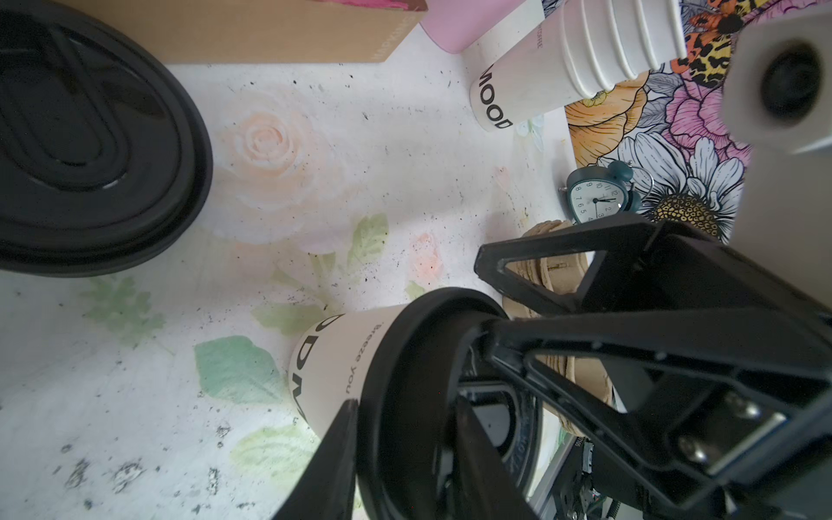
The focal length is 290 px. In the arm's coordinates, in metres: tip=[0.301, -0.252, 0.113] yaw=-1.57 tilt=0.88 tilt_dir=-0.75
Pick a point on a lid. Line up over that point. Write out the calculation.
Lid: at (405, 382)
Spot straight below the gripper: (407, 416)
Offset right in the picture ≈ 0.000 m
Offset up in the picture ≈ 0.009 m
Picture right, in the arm's axes = (cos(yaw), sin(yaw)) = (cos(-1.57), sin(-1.57)) = (0.001, -1.000)
Picture up, in the arm's axes = (-sin(yaw), cos(yaw)) = (1.000, 0.001)
Move = offset right * picture right + offset up * picture up = 0.000 * (0.001, -1.000) + 0.009 * (1.000, 0.001) = (0.009, 0.000) m
New position = tip + move = (0.301, -0.252) + (0.009, 0.000) = (0.310, -0.252) m
Distance to move = sqrt(0.009^2 + 0.000^2) = 0.009 m
Lined up to begin with (within 0.02 m)? 0.009 < 0.02, so yes
